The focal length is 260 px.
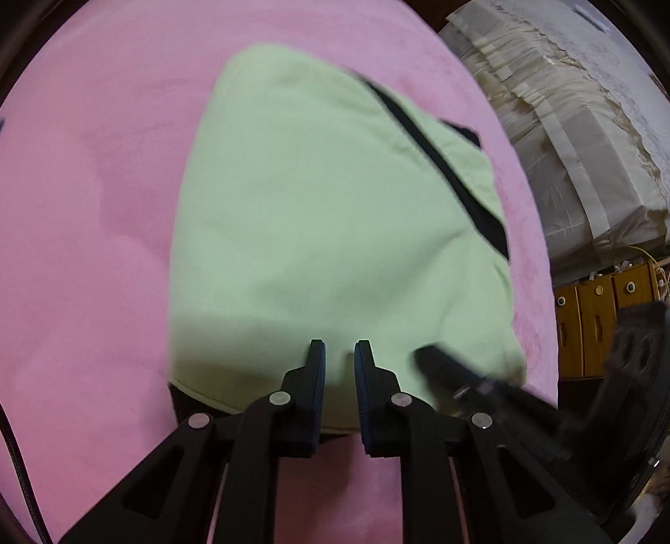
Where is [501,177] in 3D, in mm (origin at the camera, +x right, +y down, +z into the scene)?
(252, -147, 326)

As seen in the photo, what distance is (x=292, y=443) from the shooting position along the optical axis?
0.219 feet

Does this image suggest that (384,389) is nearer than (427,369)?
Yes

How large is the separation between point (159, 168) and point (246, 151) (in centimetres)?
8.8

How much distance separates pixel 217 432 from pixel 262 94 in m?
0.231

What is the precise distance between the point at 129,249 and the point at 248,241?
0.105 metres

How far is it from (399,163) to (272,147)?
11.3 cm

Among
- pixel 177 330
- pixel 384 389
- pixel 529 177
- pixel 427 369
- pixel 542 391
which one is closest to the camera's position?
pixel 384 389

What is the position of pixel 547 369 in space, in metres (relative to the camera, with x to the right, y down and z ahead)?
(0.306, 0.136, 0.269)

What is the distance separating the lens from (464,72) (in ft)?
1.432

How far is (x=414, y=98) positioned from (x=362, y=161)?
8.64 inches

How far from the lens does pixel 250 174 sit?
0.536 ft

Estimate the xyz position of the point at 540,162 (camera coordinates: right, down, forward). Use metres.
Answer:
(0.743, -0.408, 0.685)

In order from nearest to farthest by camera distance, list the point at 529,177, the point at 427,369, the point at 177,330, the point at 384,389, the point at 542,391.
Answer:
the point at 384,389
the point at 177,330
the point at 427,369
the point at 542,391
the point at 529,177

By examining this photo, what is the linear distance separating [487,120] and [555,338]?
1.297ft

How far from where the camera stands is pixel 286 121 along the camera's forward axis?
182 millimetres

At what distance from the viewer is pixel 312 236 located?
166 mm

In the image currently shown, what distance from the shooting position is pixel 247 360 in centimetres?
13.4

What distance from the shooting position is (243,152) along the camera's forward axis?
16.6 cm

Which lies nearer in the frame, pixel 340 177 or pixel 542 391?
pixel 340 177

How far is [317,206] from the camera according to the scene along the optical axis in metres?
0.174

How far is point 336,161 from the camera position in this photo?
19.0cm

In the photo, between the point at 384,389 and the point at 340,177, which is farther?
the point at 340,177
